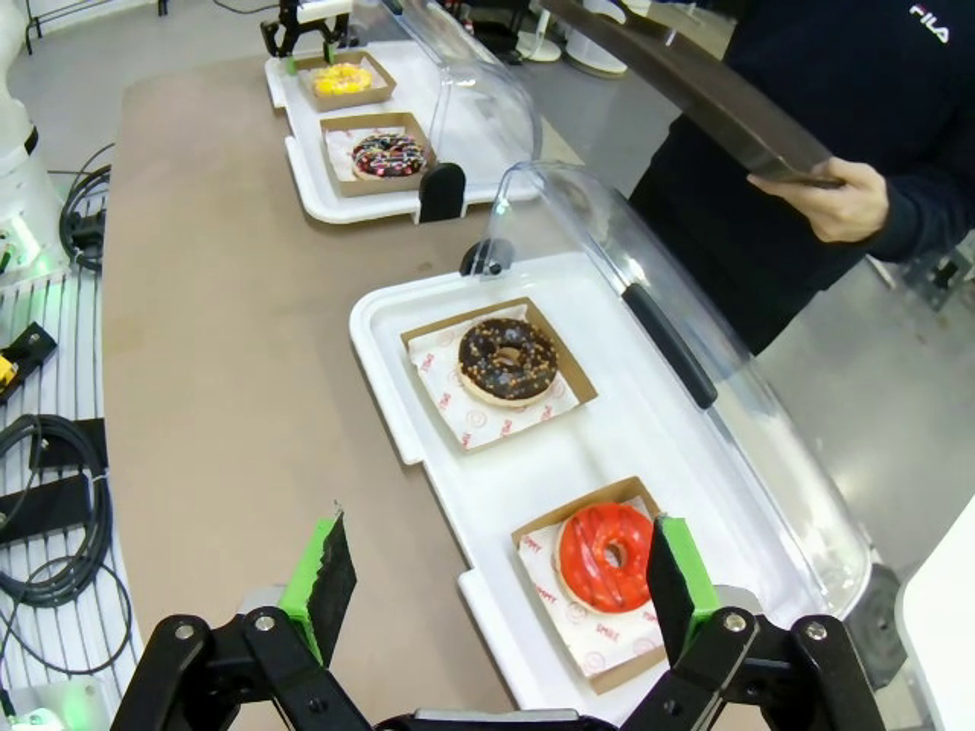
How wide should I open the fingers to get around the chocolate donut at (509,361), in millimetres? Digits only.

91

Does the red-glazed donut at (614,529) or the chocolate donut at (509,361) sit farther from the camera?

chocolate donut

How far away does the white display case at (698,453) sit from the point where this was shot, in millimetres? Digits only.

521

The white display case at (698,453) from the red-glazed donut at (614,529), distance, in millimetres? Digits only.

152

